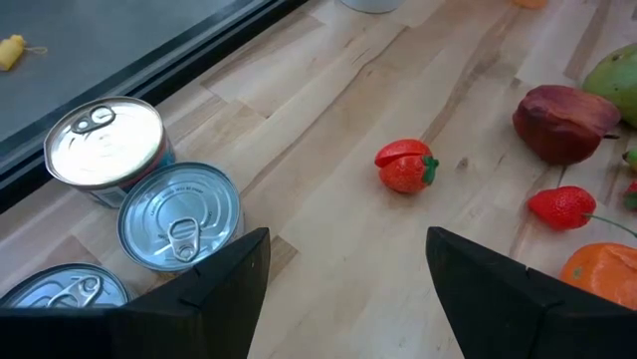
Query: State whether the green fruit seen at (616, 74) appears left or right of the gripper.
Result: right
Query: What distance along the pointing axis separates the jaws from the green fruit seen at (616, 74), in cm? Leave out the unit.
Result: 24.2
